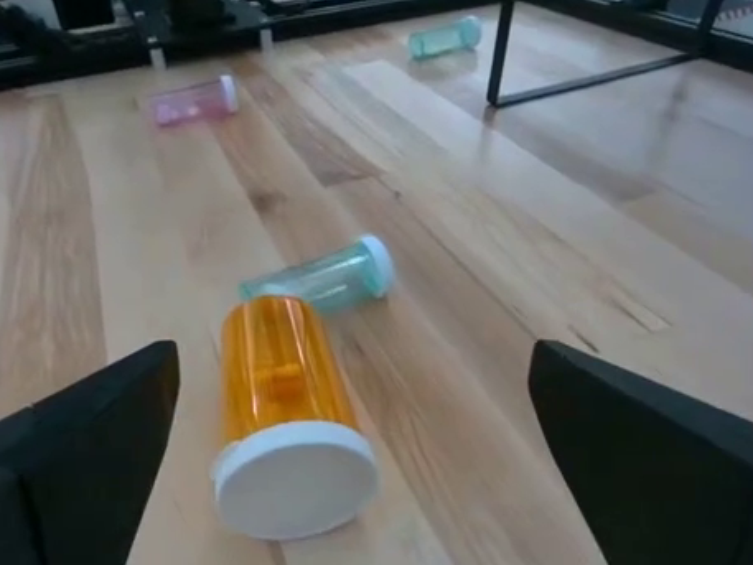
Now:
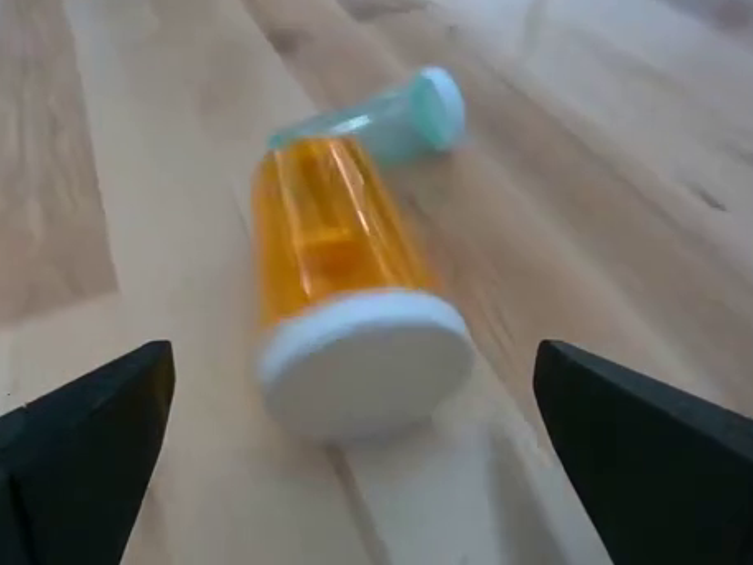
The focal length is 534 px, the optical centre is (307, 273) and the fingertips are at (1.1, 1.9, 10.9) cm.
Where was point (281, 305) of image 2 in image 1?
[237, 424]
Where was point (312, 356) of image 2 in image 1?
[255, 467]
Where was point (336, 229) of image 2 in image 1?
[283, 367]
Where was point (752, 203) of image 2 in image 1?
[626, 348]
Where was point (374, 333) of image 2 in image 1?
[301, 452]
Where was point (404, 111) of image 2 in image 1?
[348, 267]
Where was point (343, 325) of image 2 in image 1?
[278, 445]
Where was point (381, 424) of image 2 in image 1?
[312, 525]
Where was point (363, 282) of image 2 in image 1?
[296, 413]
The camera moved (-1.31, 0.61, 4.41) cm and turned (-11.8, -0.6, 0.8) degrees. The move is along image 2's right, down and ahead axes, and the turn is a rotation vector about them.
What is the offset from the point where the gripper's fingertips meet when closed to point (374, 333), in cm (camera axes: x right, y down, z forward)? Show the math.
Match in image 1: (301, 452)
Lens distortion: small
Corrected for the turn = (301, 452) rotated by (11.8, 0.6, -0.8) degrees = (308, 336)
Disparity in x = 308 - 374 = -66 px
Pixels from centre = 308 - 307 = 1 px
Depth = (focal length * move right - pixels from centre * move ahead) / disparity = (534 * (-1.31) - 1 * 4.41) / (-66) = (-699.54 - 4.41) / (-66) = -703.95 / (-66) = 10.7 cm
Right of the camera = (x - centre x) * depth / focal length = (374 - 307) * 10.7 / 534 = 1.3 cm
Down from the camera = (y - centre y) * depth / focal length = (333 - 273) * 10.7 / 534 = 1.2 cm
From the fingertips = (right, down, depth) - fingertips = (1.3, 1.2, 10.7) - (1.1, 1.9, 10.9) = (0.2, -0.7, -0.2) cm
Is that point where the fingertips would close? yes
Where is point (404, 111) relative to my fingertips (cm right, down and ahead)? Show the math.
Match in image 1: (348, 267)
Lens distortion: small
Corrected for the turn = (348, 267) rotated by (11.8, 0.6, -0.8) degrees = (354, 154)
Disparity in x = 354 - 404 = -50 px
Pixels from centre = 354 - 307 = 47 px
Depth = (focal length * move right - pixels from centre * move ahead) / disparity = (534 * (-1.31) - 47 * 4.41) / (-50) = (-699.54 - 207.27) / (-50) = -906.81 / (-50) = 18.1 cm
Right of the camera = (x - centre x) * depth / focal length = (404 - 307) * 18.1 / 534 = 3.3 cm
Down from the camera = (y - centre y) * depth / focal length = (111 - 273) * 18.1 / 534 = -5.5 cm
From the fingertips = (right, down, depth) - fingertips = (3.3, -5.5, 18.1) - (1.1, 1.9, 10.9) = (2.2, -7.4, 7.2) cm
Is that point where the fingertips would close? no
